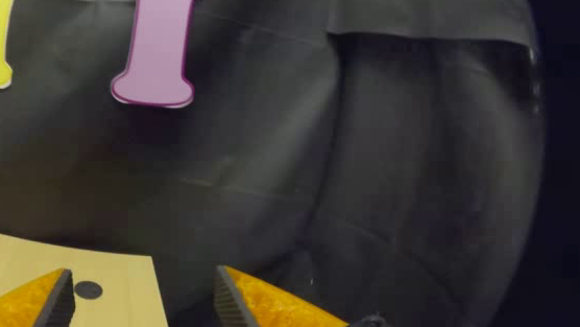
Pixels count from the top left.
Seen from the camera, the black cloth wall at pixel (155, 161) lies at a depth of 24.3 inches.
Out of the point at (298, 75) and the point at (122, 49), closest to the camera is the point at (122, 49).
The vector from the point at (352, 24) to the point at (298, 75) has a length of 7.8 inches.
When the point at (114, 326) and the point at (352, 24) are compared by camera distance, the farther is the point at (352, 24).
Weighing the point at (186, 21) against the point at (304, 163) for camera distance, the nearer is the point at (186, 21).
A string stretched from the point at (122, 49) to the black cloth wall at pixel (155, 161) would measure 10.4 inches.
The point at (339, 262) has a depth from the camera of 30.9 inches.
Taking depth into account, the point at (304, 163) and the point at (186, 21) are 18.1 inches apart.
